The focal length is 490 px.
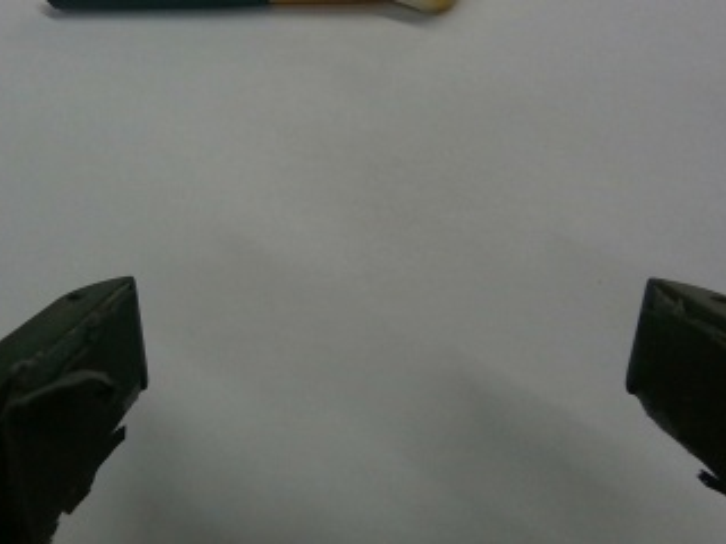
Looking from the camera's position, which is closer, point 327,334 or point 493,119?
point 327,334

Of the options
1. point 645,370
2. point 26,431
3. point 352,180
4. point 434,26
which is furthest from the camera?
point 434,26

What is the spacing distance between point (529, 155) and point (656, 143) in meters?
0.040

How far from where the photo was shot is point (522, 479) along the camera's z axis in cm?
12.8

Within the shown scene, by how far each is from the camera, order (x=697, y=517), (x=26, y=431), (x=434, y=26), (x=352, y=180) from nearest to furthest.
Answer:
(x=26, y=431)
(x=697, y=517)
(x=352, y=180)
(x=434, y=26)

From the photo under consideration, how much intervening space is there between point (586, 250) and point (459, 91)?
7.0 centimetres

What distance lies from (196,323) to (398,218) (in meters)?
0.070

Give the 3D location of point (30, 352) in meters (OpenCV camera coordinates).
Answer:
(-0.044, 0.011, 0.063)

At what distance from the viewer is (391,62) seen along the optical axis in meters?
0.181

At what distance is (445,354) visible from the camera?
0.140m

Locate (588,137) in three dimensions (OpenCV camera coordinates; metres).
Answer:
(0.074, -0.044, 0.165)

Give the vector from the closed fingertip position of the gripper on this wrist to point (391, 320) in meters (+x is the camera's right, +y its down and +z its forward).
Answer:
(0.005, 0.008, 0.032)

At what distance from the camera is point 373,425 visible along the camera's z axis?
134mm

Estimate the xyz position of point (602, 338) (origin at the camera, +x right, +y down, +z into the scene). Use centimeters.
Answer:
(6.6, 1.9, 14.0)

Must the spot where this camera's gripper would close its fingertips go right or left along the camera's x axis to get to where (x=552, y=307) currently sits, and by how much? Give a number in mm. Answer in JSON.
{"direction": "right", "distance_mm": 51}

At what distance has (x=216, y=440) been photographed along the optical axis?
134 mm

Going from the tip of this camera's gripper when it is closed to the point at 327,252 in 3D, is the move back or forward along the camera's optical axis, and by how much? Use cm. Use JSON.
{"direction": "forward", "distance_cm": 4.1}

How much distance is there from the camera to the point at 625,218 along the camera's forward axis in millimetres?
153

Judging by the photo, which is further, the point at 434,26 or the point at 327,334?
the point at 434,26

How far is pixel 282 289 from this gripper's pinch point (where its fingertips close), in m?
0.046

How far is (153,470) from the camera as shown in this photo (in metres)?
0.132

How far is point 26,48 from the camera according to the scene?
0.637ft

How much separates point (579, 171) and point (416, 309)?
0.230ft

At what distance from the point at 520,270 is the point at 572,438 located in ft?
0.157

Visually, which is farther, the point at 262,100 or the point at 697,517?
the point at 262,100

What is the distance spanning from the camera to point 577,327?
0.142 m

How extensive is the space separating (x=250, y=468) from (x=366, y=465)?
0.031 m
